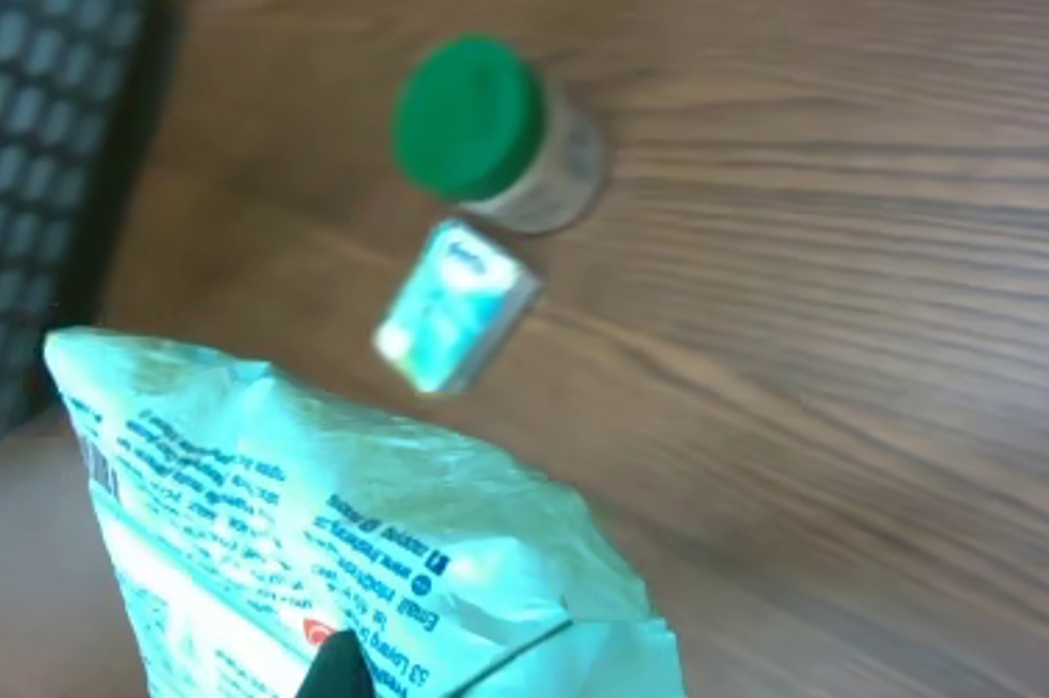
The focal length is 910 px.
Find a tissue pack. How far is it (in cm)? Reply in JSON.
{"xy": [460, 310], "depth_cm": 42.2}
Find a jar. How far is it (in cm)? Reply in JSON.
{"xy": [488, 134], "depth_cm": 36.1}
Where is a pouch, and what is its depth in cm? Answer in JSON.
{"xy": [351, 557], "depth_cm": 9.0}
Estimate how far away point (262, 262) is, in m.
0.54
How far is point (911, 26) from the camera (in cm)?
35.7
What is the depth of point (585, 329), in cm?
41.9
